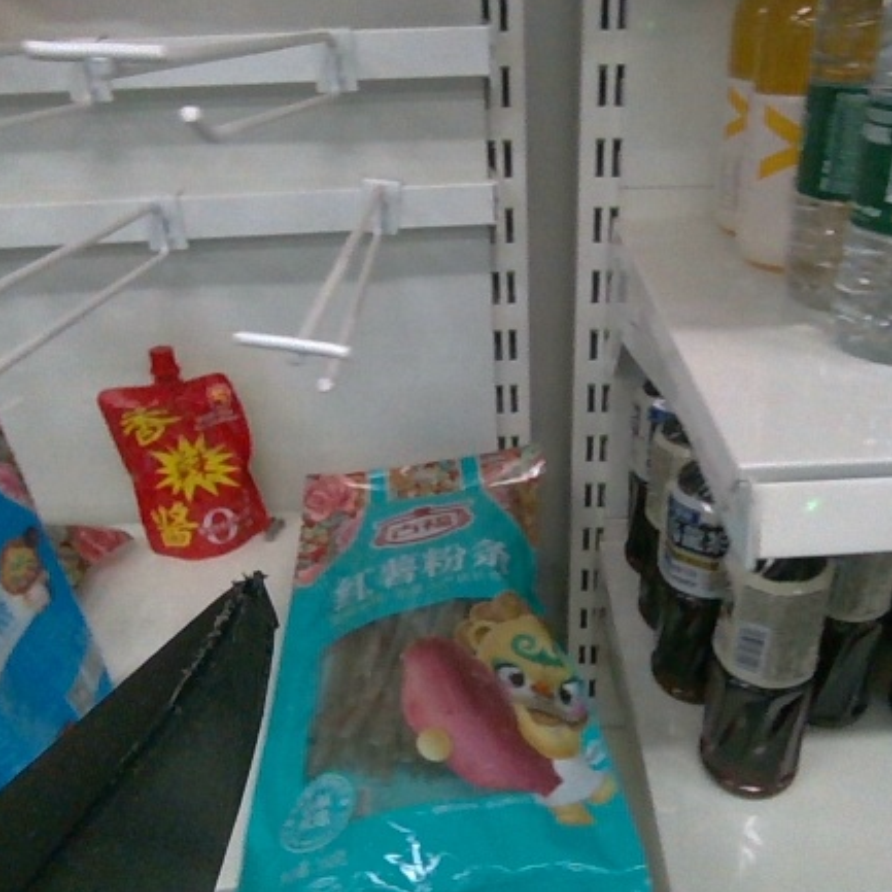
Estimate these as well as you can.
vertical offset, wrist-cam image, gripper line to the teal noodle bag near [437, 767]
Measure in m.
down: 0.303
Where does the teal noodle bag near [437, 767] sit laterally compared with the fingertips? Measure in m.
left: 0.055
how far till the fingertips are even with the teal noodle bag near [437, 767]
Measure in m.
0.211
